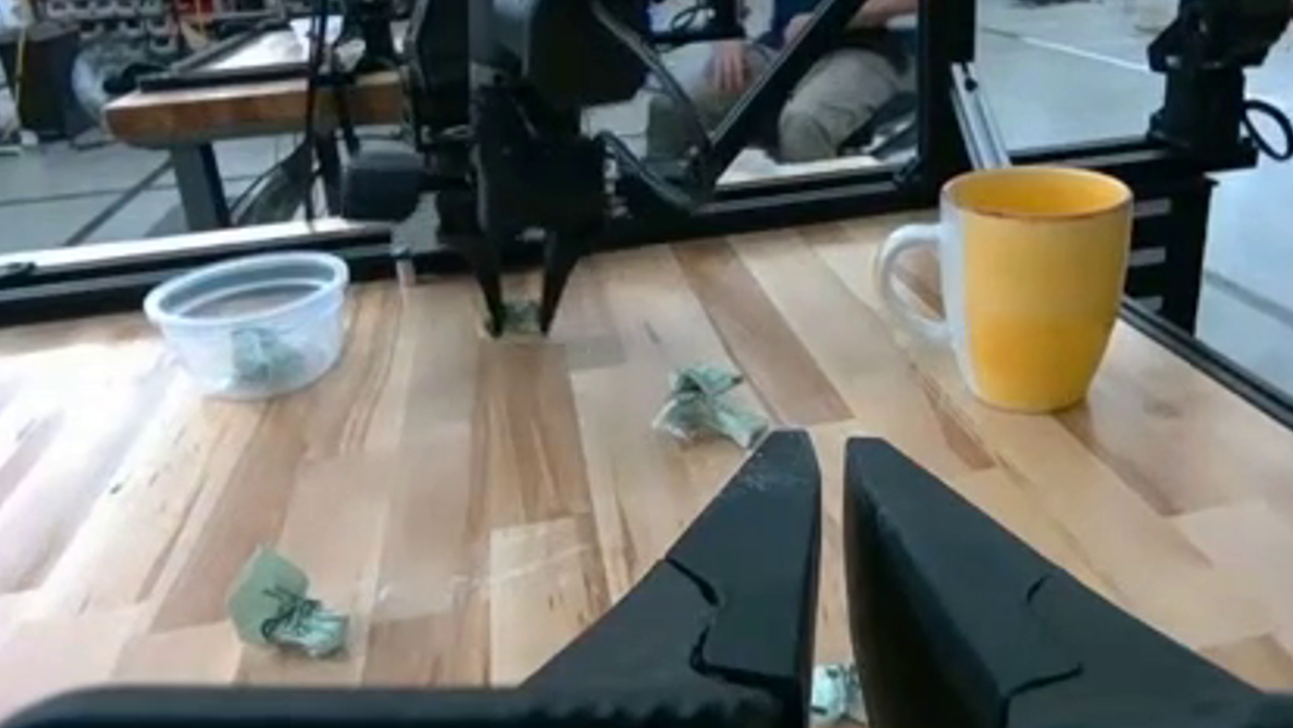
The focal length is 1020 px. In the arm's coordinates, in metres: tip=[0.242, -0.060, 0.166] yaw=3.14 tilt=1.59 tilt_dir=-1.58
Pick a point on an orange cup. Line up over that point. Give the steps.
Orange cup: at (1038, 285)
Where the gripper would land: below the picture
Offset right in the picture: about 0.114 m
Offset up in the picture: about 0.337 m
Picture right, in the arm's axes = (cos(yaw), sin(yaw)) = (cos(3.14), sin(3.14)) = (-1.000, 0.002)
Picture up, in the arm's axes = (-sin(yaw), cos(yaw)) = (-0.002, -1.000)
Move = offset right * picture right + offset up * picture up = 0.114 * (-1.000, 0.002) + 0.337 * (-0.002, -1.000) = (-0.115, -0.337) m
Goal = tip + move = (0.242, -0.060) + (-0.115, -0.337) = (0.127, -0.397) m
Length of the move = sqrt((-0.115)^2 + (-0.337)^2) = 0.356 m
Lined up to begin with (within 0.02 m)? 0.356 >= 0.02, so no
